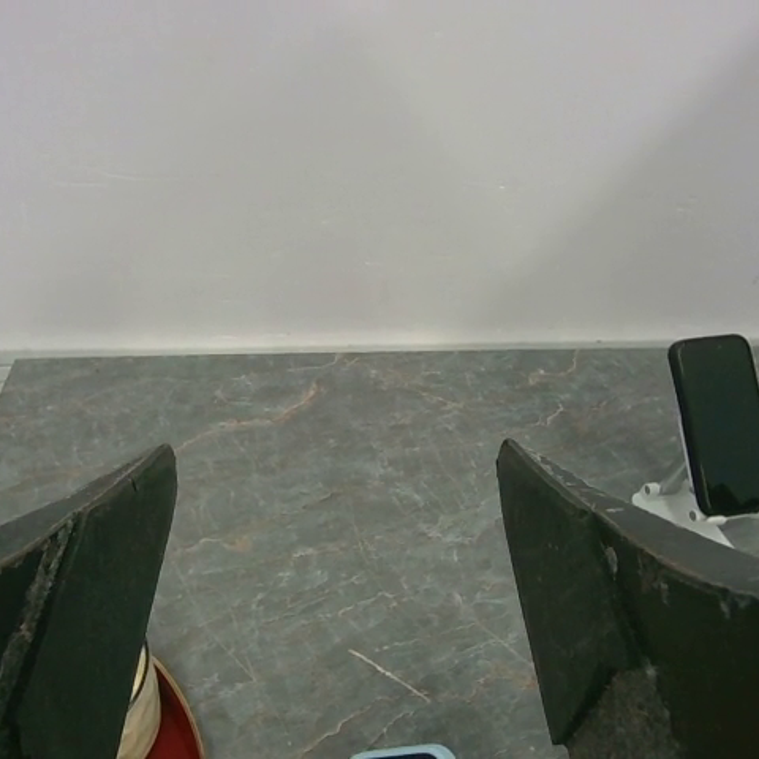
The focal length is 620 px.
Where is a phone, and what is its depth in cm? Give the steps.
Location: (726, 438)
Edges: (706, 337), (741, 512)
Span in the image = √((741 - 706)² + (512 - 337)²) = 178 px
True span ≈ 14.8 cm
Depth = focal length × true span / span in the image = 620 × 14.8 / 178 = 51.6 cm
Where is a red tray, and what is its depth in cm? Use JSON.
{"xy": [182, 734], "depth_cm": 41.0}
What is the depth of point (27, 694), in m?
0.08
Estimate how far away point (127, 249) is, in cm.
67.3
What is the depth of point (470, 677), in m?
0.46
